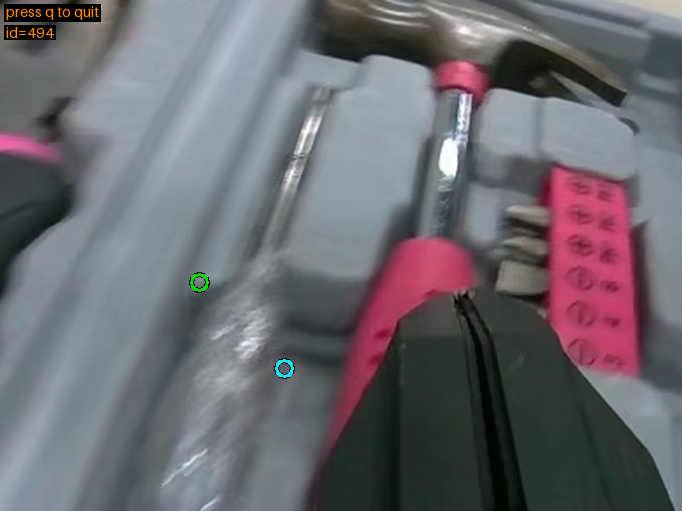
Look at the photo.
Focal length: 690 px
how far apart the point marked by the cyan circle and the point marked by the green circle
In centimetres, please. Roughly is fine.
Roughly 2 centimeters.
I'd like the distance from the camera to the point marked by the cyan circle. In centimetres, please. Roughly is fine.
Roughly 11 centimeters.
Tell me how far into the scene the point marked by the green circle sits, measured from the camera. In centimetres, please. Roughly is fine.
Roughly 12 centimeters.
